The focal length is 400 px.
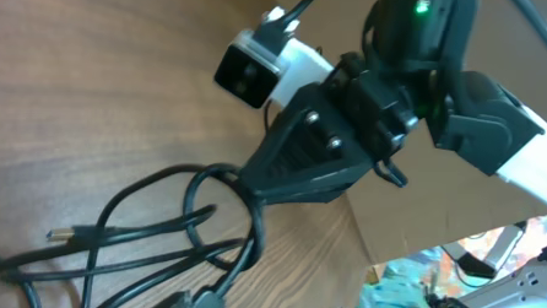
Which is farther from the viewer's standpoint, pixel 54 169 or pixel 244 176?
pixel 54 169

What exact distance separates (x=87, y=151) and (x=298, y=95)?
0.650 ft

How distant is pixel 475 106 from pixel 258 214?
18.8 cm

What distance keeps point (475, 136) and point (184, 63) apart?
37.8cm

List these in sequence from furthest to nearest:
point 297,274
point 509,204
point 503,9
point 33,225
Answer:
point 509,204 → point 503,9 → point 297,274 → point 33,225

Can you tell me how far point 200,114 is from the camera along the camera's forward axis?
53.0 cm

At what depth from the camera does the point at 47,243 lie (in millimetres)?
288

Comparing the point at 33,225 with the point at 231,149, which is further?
the point at 231,149

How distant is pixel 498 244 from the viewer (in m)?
1.234

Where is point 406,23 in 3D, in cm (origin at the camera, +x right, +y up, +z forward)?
(9.3, 9.1, 27.2)

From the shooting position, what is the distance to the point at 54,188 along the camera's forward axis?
12.16 inches

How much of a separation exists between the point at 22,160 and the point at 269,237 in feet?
1.151

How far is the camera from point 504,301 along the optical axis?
423 mm

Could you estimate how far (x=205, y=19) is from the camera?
0.640 metres

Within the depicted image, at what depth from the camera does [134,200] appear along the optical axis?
37.3 cm

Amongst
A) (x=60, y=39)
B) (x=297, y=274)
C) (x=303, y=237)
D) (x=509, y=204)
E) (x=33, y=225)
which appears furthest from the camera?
(x=509, y=204)

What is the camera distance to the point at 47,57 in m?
0.347

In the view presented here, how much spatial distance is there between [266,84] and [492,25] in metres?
0.799

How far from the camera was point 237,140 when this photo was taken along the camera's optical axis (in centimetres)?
59.6

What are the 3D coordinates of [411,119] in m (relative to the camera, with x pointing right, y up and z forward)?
(0.084, 0.021, 0.235)

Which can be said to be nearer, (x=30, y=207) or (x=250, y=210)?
(x=250, y=210)

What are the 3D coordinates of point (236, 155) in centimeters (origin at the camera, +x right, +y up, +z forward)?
(-5.1, -0.2, 57.7)

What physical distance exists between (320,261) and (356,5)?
63.0cm
